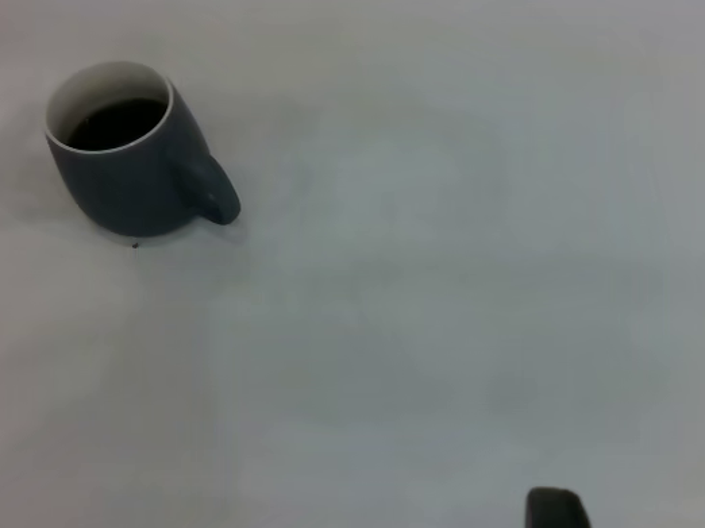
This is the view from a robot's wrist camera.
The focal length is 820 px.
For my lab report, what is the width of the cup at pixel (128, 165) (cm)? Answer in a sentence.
A gripper closing on the cup at pixel (128, 165) needs an opening of about 9.5 cm.
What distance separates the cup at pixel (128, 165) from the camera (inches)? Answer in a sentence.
The cup at pixel (128, 165) has a depth from the camera of 20.0 in.
